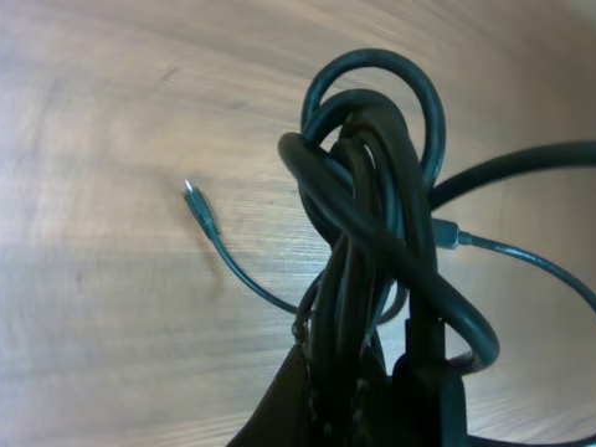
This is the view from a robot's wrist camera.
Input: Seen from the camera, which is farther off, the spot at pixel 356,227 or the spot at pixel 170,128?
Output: the spot at pixel 170,128
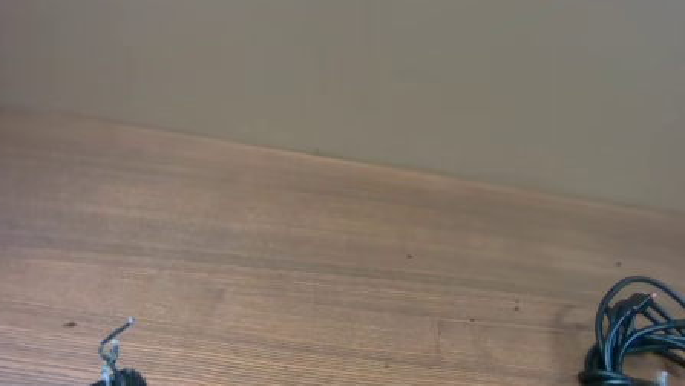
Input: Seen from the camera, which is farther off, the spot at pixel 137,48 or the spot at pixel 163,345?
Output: the spot at pixel 137,48
